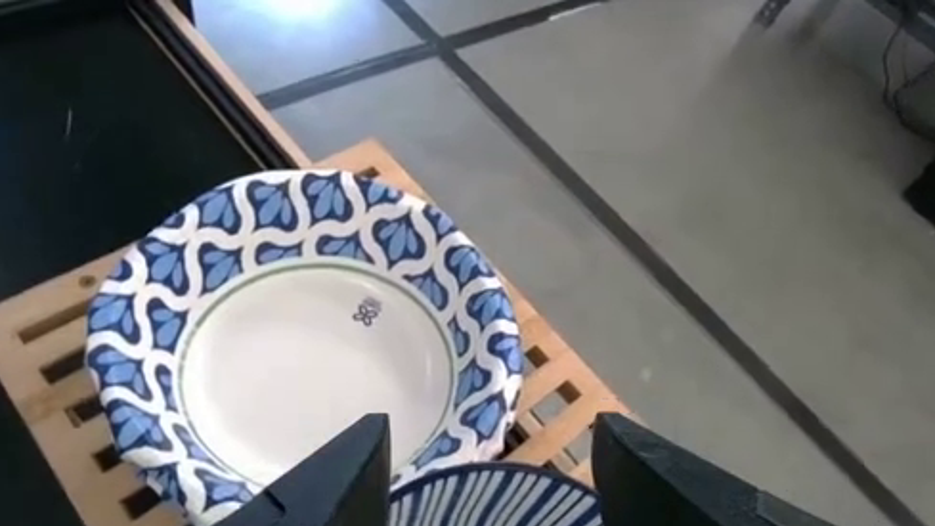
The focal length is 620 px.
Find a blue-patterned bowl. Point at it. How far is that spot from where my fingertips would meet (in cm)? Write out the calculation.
Where the fingertips would meet: at (509, 447), depth: about 10.9 cm
Blue-patterned bowl: at (304, 308), depth: about 33.5 cm
Forward = object depth - fingertip depth = 33.5 - 10.9 = 22.6 cm
Right of the fingertips: about -8.8 cm
Down from the fingertips: about -3.6 cm
Total distance = sqrt(forward^2 + right^2 + down^2) = sqrt(22.6^2 + (-8.8)^2 + (-3.6)^2) = 24.5 cm
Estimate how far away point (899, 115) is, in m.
2.427
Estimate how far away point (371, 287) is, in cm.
33.7
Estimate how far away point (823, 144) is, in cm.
224.6
